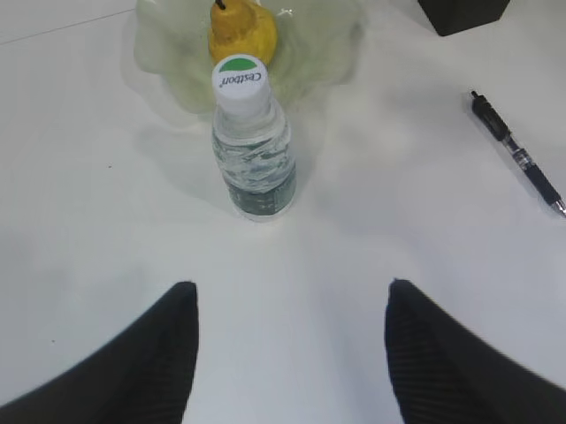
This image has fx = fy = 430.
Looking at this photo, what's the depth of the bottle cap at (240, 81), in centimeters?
about 24.0 centimeters

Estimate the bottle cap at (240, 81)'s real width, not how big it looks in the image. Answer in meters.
about 0.030 meters

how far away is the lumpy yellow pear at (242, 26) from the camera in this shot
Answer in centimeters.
about 39.3 centimeters

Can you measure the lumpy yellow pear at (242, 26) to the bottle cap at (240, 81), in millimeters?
about 179 millimeters

